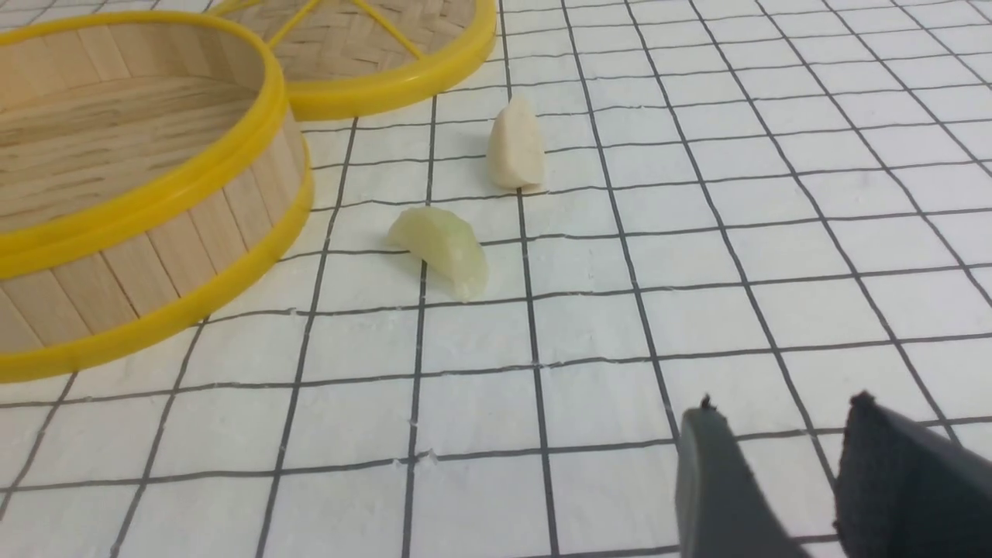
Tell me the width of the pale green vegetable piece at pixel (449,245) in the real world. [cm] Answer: 2.6 cm wide.
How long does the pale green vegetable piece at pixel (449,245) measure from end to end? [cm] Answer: I'd put the pale green vegetable piece at pixel (449,245) at 5.2 cm.
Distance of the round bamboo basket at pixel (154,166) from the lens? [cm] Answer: About 36.2 cm from the camera.
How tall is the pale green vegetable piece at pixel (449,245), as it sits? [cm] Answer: It's 2.3 cm tall.
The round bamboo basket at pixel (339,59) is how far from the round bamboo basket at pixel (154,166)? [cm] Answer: Roughly 14.1 cm in a straight line.
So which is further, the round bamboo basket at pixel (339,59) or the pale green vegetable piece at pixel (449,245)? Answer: The round bamboo basket is further away.
